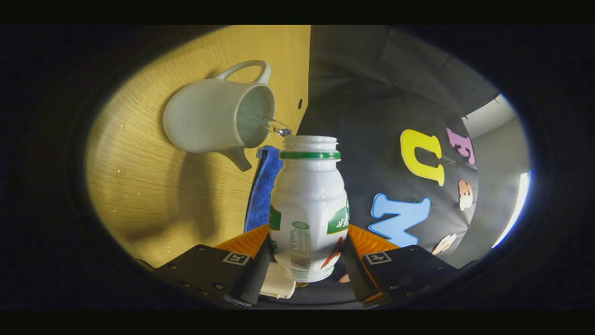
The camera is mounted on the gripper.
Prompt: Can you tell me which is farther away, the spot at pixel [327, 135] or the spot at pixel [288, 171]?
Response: When the spot at pixel [327, 135] and the spot at pixel [288, 171] are compared by camera distance, the farther is the spot at pixel [327, 135].

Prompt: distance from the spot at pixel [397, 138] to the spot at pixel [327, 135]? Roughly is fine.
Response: The estimated distance from the spot at pixel [327, 135] to the spot at pixel [397, 138] is 29 cm.

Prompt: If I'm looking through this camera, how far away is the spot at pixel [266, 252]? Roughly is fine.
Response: The camera is separated from the spot at pixel [266, 252] by 10 cm.

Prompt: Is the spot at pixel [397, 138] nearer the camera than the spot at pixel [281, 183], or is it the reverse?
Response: Between the spot at pixel [397, 138] and the spot at pixel [281, 183], the lens is nearest to the spot at pixel [281, 183].

